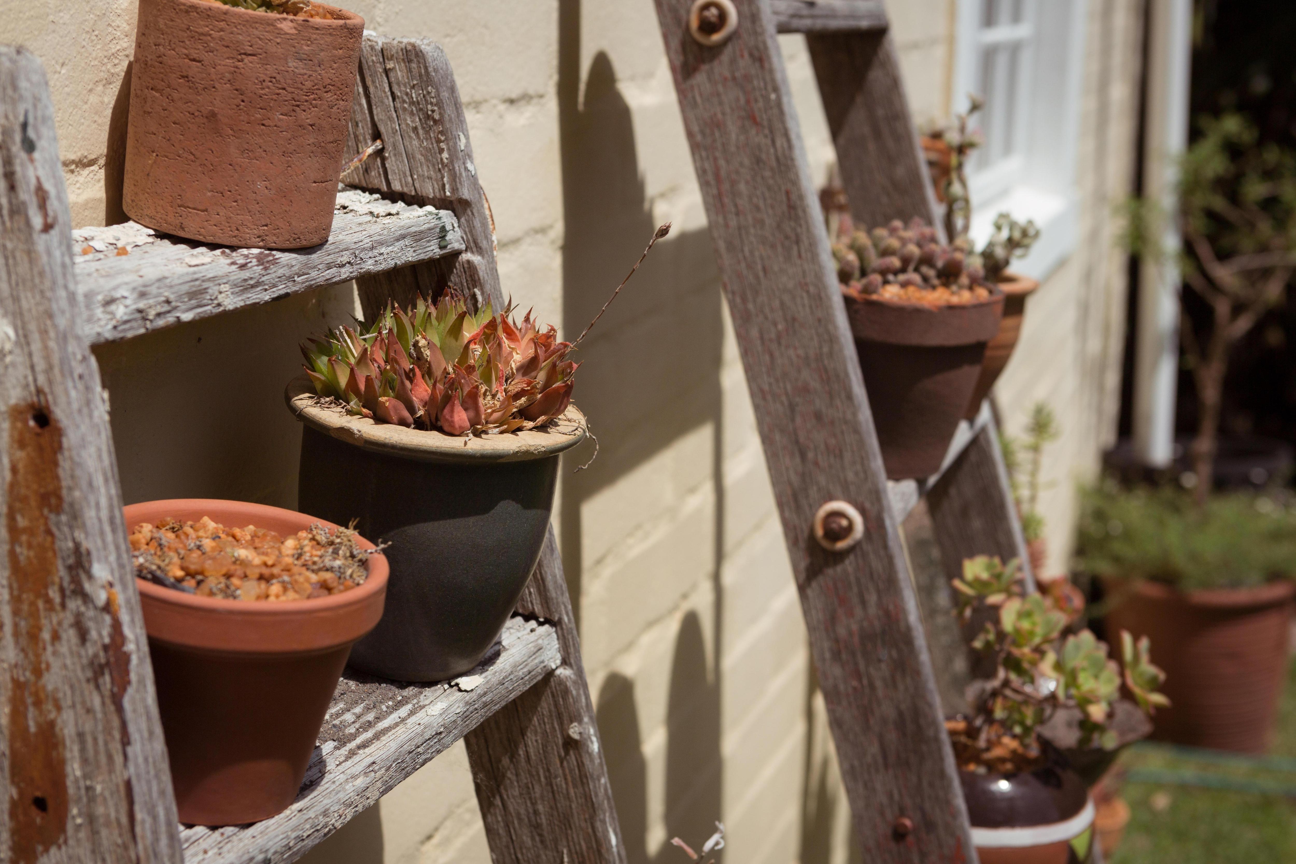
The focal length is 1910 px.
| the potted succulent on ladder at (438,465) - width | 14 centimeters |
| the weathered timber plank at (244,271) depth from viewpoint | 96 centimeters |
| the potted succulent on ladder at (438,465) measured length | 21 centimeters |
